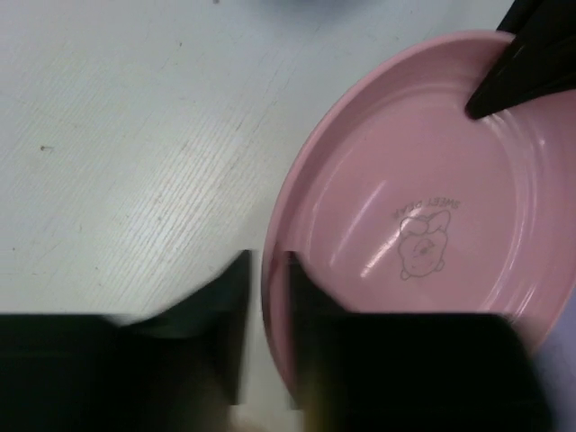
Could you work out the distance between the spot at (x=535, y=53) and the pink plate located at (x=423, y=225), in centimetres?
8.8 centimetres
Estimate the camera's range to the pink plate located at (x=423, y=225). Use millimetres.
186 millimetres
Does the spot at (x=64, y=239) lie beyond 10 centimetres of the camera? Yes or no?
yes
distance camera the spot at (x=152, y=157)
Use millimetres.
311 millimetres
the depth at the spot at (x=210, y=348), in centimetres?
6.3 centimetres
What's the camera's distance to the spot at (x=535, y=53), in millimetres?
144 millimetres
